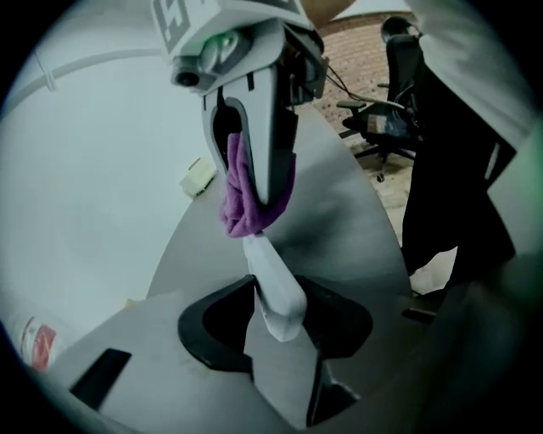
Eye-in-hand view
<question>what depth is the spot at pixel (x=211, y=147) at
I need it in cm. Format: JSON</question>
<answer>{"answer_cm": 11.0}</answer>
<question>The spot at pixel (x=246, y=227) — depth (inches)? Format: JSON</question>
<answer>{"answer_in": 4.2}</answer>
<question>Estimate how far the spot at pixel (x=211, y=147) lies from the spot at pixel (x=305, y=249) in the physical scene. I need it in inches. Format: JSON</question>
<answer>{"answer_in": 5.9}</answer>
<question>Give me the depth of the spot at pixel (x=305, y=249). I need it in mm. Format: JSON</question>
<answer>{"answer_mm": 144}</answer>
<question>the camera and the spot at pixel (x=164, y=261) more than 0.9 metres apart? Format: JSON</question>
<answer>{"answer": false}</answer>
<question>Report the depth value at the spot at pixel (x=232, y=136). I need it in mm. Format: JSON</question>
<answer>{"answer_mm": 87}</answer>
